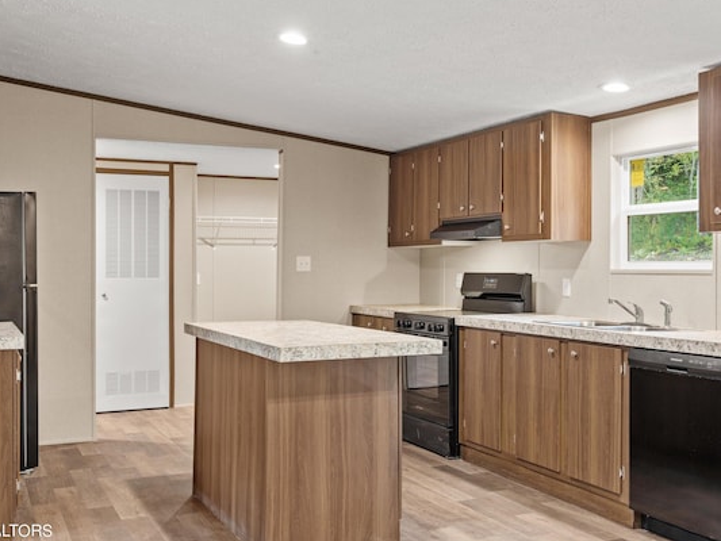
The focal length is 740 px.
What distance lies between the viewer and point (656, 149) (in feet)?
13.5

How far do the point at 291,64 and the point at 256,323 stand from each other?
54.3 inches

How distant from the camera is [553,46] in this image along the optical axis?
334cm

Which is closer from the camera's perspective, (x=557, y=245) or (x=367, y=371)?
(x=367, y=371)

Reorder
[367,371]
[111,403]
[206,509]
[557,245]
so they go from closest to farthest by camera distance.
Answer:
[367,371] → [206,509] → [557,245] → [111,403]

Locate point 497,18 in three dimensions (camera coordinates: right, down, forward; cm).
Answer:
(56, -104, 306)

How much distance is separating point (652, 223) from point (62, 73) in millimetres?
3648

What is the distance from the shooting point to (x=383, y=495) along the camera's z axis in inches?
122

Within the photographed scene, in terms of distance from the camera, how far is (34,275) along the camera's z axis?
4255 millimetres

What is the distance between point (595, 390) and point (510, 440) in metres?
0.77

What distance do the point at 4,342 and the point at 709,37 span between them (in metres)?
3.23

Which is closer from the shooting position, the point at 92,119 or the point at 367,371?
the point at 367,371

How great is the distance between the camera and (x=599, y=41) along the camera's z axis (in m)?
3.22

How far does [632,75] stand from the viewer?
3640 mm

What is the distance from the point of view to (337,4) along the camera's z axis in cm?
304

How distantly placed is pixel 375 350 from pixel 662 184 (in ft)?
7.30

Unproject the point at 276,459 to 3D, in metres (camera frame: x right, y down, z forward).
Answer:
(-0.32, 0.73, 2.87)

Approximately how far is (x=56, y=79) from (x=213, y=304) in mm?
2882

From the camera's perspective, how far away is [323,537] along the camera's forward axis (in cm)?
296

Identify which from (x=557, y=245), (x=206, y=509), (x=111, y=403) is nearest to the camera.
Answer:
(x=206, y=509)

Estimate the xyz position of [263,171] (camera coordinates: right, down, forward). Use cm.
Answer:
(-91, -93, 694)

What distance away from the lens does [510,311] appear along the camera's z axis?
499 centimetres

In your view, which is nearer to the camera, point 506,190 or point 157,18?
point 157,18
